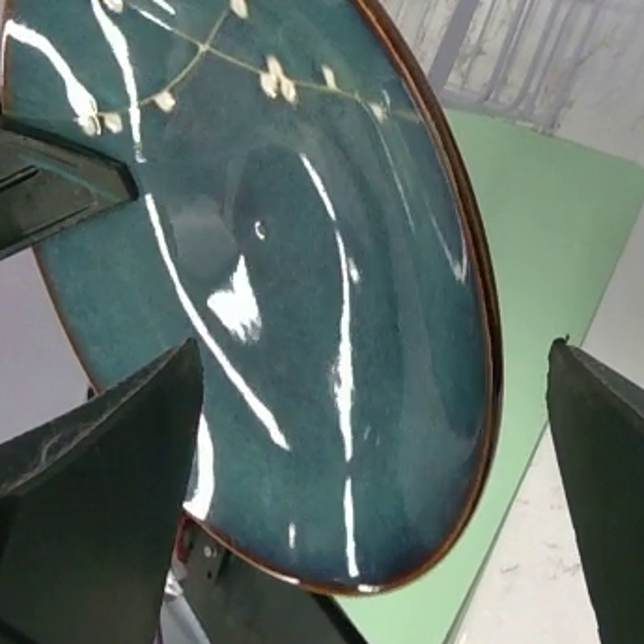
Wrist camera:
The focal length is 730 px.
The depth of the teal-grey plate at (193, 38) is 203 mm.
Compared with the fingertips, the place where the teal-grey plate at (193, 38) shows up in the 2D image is higher.
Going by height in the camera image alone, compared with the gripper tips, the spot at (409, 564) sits lower.
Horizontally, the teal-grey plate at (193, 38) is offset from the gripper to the left.
